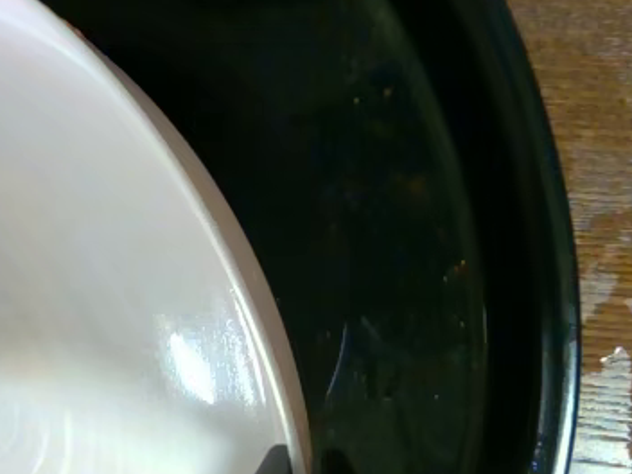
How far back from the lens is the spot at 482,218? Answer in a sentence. The camera depth at the spot at 482,218 is 5.4 inches.
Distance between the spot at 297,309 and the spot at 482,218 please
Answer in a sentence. The spot at 297,309 and the spot at 482,218 sit about 2.0 inches from each other.
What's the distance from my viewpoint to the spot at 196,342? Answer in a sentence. The spot at 196,342 has a depth from the camera of 4.8 inches.
